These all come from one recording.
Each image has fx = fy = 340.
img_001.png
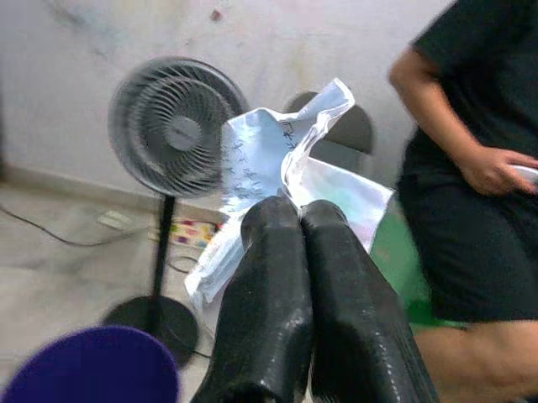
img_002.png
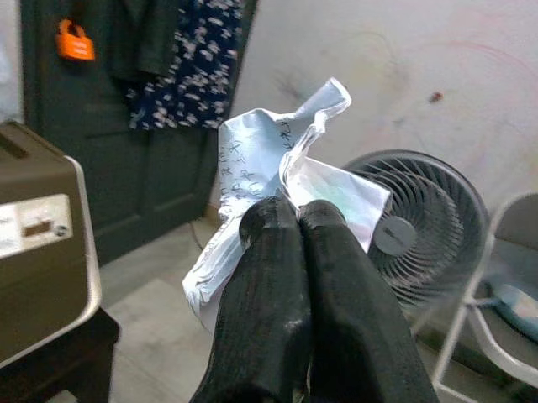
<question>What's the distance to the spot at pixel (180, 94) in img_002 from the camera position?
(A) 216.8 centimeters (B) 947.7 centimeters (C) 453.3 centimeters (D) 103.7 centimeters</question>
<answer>D</answer>
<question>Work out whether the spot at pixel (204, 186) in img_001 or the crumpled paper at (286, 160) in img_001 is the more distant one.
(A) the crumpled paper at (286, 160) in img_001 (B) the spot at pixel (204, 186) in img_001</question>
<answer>B</answer>
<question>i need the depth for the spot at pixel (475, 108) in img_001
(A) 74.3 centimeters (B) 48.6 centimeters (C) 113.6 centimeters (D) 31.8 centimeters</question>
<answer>A</answer>
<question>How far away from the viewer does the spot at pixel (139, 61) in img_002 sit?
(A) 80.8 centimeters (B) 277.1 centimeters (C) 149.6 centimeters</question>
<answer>A</answer>
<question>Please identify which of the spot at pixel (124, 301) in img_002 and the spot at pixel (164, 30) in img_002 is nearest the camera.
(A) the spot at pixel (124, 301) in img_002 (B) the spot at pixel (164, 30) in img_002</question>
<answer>B</answer>
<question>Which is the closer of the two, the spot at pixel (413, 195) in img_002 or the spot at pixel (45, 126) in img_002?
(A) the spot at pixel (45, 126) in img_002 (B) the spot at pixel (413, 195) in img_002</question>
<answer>B</answer>
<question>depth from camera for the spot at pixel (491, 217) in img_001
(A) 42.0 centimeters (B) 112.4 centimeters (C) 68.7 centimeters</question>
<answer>C</answer>
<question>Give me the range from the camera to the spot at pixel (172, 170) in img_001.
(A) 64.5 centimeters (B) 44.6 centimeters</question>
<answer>A</answer>
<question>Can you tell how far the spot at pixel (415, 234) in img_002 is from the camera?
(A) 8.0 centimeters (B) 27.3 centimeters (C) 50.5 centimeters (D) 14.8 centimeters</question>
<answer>C</answer>
